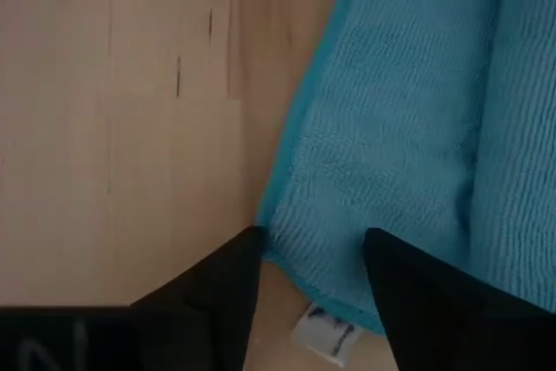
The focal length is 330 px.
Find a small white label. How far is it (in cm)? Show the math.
Location: (322, 332)
Edges: (299, 319), (352, 348)
Size in pixels = √((352 − 299)² + (348 − 319)²) = 60 px
Physical size ≈ 2.0 cm
Depth = focal length × physical size / size in pixels = 330 × 2.0 / 60 = 11.0 cm
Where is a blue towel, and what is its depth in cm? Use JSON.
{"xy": [420, 135], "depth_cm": 11.0}
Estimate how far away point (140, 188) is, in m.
0.093
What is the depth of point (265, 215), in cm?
10.0
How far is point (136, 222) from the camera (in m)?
0.091
